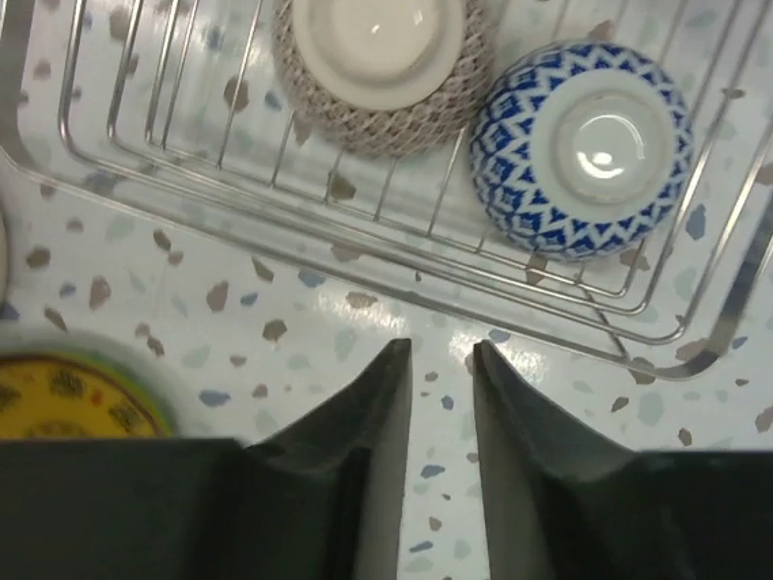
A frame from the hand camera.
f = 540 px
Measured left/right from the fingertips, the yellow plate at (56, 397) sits 236 millimetres to the left.
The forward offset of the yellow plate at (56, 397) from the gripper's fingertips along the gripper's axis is 71 millimetres.
